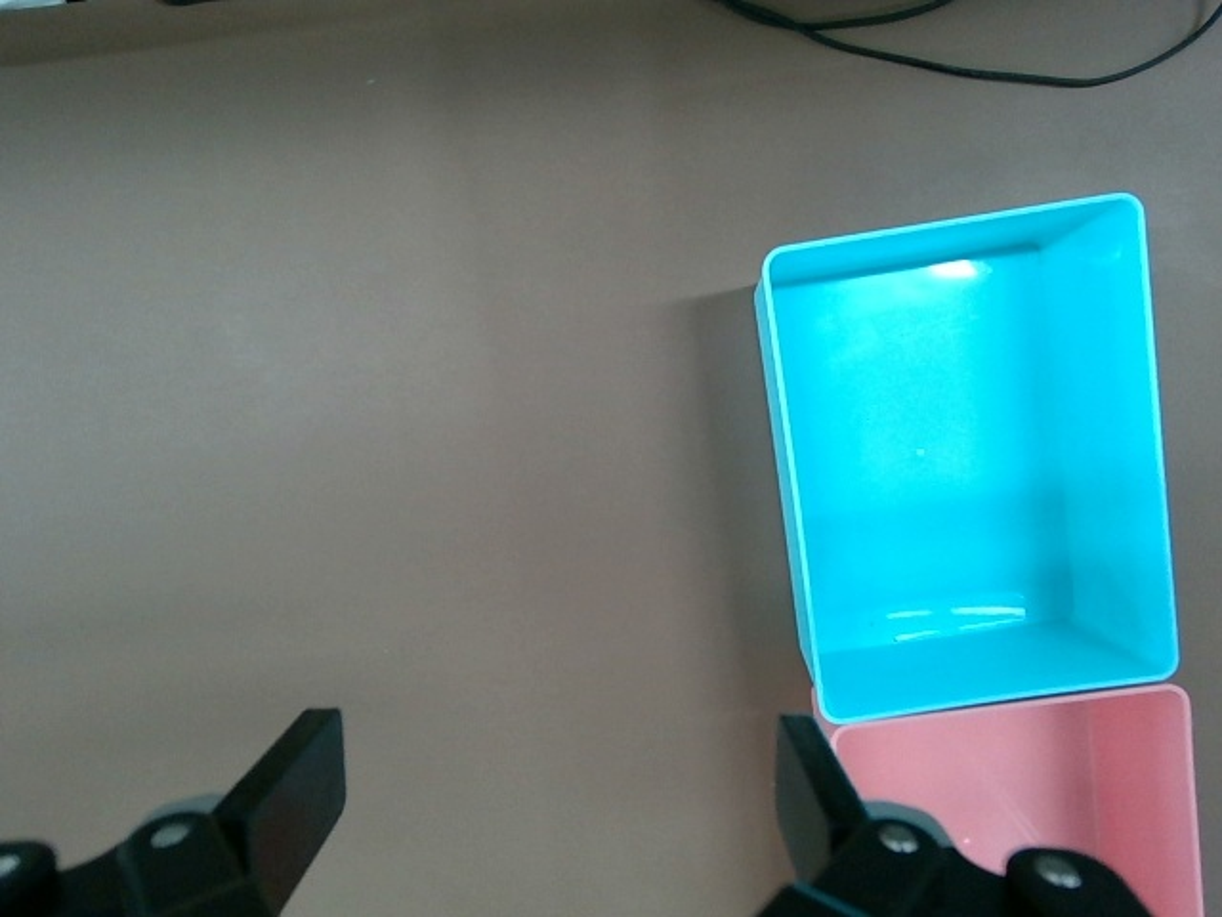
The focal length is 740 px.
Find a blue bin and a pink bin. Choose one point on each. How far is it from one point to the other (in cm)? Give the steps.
Blue bin: pixel (961, 363), depth ≈ 56.6 cm
Pink bin: pixel (1083, 772), depth ≈ 59.2 cm
Offset across the image ≈ 34.6 cm
Depth offset = 59.2 - 56.6 = 2.6 cm
Total distance = sqrt(offset across the image^2 + depth offset^2) = sqrt(34.6^2 + 2.6^2) = 34.7 cm
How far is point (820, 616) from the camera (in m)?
0.588
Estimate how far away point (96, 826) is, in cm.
62.2
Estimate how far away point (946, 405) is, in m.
0.569
